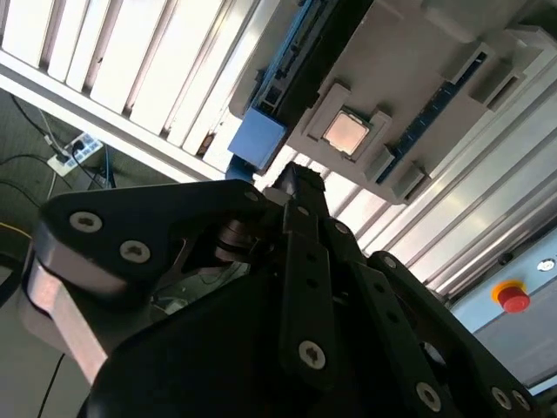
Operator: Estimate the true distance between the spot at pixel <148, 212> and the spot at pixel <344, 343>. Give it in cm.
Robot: roughly 5.7 centimeters
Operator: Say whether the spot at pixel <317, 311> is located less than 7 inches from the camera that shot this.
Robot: Yep
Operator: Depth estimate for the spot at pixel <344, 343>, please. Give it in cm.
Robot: Depth: 8.2 centimeters.
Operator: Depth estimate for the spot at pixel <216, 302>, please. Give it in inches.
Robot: The depth is 2.9 inches.
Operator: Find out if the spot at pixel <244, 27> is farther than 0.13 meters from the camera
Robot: Yep
